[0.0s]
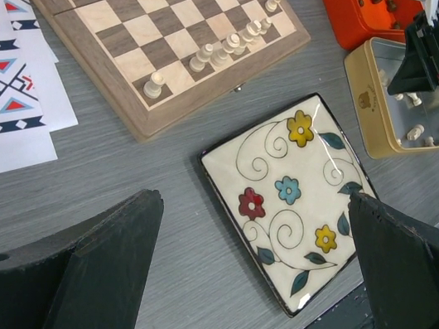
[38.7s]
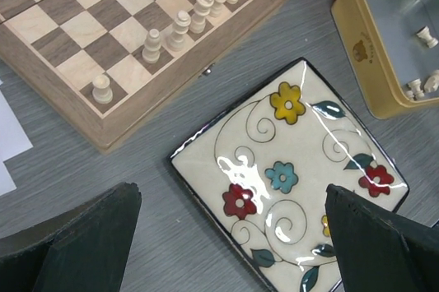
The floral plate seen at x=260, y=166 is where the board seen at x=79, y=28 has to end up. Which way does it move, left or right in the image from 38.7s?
right
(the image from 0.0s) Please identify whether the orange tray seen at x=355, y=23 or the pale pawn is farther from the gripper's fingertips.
the orange tray
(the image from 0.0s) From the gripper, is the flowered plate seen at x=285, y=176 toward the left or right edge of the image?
right
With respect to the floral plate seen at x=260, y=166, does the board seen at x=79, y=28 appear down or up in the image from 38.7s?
up
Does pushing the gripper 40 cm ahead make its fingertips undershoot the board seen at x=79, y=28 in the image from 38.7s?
no
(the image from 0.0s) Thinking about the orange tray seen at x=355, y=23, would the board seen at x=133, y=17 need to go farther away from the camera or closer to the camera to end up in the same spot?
farther
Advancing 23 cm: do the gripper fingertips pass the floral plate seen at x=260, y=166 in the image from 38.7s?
yes
